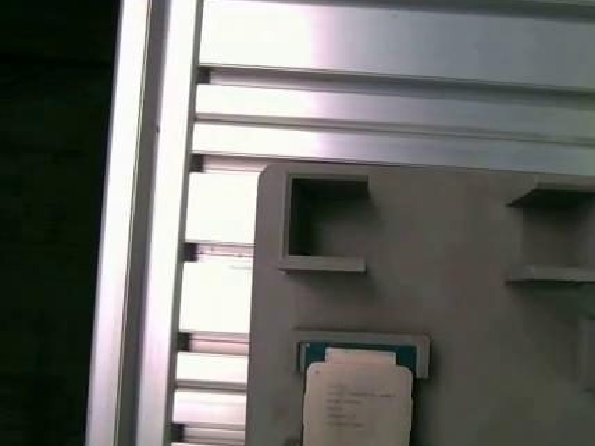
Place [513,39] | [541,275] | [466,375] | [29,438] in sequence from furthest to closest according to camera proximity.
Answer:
[29,438] → [513,39] → [466,375] → [541,275]

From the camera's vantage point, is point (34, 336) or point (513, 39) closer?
point (513, 39)

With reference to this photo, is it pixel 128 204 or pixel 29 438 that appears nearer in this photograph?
pixel 128 204

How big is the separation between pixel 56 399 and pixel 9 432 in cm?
11.4

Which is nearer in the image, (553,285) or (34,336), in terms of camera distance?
(553,285)

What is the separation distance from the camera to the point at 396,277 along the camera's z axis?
0.234m

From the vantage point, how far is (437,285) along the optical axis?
0.759ft

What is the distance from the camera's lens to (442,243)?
0.765ft

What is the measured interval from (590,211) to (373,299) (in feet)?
0.308

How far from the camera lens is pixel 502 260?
22.9cm

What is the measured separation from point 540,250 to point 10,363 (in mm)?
1145

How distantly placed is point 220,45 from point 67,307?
98.7cm

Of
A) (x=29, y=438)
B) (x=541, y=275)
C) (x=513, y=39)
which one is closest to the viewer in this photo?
(x=541, y=275)

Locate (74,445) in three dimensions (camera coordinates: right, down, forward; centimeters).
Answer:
(-43.5, 43.5, 108.5)

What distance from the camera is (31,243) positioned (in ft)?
3.752

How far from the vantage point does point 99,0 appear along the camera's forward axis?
117.6 centimetres

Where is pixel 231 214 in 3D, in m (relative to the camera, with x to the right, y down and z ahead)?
(-0.029, -0.003, 0.251)

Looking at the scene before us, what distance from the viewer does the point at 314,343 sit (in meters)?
0.221

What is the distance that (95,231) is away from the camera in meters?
1.131

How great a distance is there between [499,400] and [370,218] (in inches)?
3.78

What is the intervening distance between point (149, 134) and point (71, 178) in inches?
38.04

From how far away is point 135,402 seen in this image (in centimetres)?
24.6

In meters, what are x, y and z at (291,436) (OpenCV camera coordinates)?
(-0.003, 0.091, 0.228)
